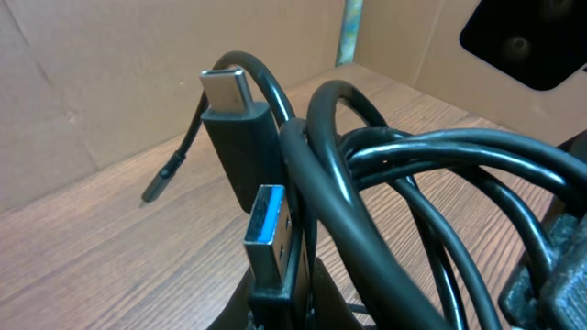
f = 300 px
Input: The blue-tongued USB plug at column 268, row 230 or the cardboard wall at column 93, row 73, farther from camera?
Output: the cardboard wall
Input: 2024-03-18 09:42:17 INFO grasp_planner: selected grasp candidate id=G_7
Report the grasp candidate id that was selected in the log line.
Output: G_7
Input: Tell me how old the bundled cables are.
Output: I can't tell the cables' age from a photo.
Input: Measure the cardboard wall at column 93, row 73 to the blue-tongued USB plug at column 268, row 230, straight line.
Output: around 0.528 m
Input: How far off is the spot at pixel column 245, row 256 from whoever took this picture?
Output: around 0.429 m
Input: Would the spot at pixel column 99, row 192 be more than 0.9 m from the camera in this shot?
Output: no
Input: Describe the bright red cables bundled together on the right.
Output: The bundled cables are black, not red.
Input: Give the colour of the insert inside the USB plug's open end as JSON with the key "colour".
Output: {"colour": "blue"}
